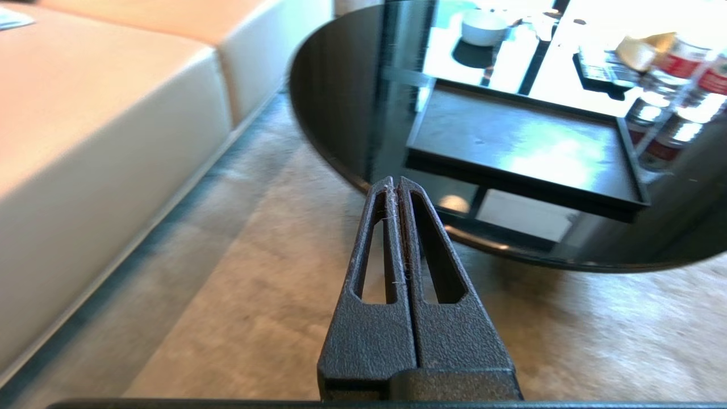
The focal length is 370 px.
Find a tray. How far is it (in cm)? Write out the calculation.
Location: (538, 149)
Endpoints: (416, 119), (635, 173)
Size in pixels = √((635 − 416)² + (173 − 119)²) = 226 px
Actual size ≈ 35.7 cm
Depth = focal length × actual size ÷ size in pixels = 370 × 35.7 ÷ 226 = 58.4 cm
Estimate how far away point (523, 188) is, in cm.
55.8
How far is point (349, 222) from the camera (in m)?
1.07
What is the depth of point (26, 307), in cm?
59.7
